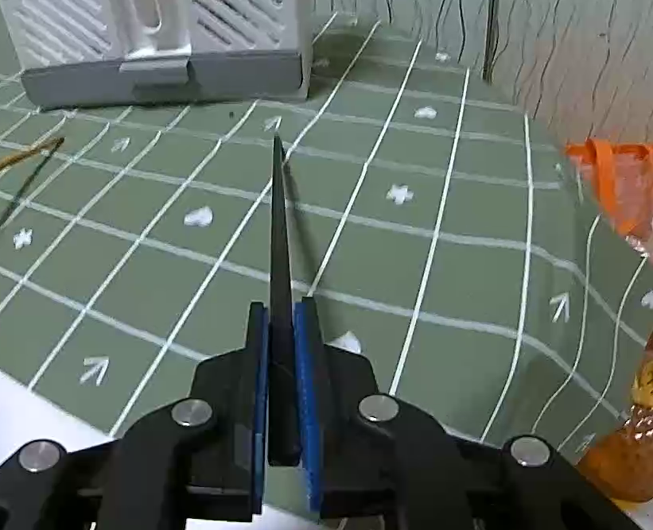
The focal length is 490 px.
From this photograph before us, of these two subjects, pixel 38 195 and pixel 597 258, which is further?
pixel 38 195

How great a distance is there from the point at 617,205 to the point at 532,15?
29.2 centimetres

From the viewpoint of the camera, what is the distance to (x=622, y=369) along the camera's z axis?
0.846ft

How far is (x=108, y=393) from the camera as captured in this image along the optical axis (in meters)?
0.189

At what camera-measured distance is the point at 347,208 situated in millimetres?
263

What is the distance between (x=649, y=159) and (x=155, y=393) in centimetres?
70.4

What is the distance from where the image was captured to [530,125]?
0.317m

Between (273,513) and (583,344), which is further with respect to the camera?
(583,344)

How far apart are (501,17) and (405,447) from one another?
0.703 m

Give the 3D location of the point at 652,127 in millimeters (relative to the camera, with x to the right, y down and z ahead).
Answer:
(533, -197, 639)

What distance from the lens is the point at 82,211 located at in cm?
26.3

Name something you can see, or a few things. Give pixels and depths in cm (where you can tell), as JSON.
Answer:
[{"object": "black chopstick", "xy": [278, 249]}, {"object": "orange bag", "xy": [631, 177], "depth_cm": 58.7}]

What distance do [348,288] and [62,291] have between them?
0.143m

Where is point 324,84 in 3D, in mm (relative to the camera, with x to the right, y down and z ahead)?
(0, -139, 361)

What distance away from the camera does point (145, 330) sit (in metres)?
0.210

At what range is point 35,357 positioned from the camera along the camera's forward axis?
0.646 feet

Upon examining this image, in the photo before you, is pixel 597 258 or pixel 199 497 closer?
pixel 199 497

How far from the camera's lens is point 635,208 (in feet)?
1.925
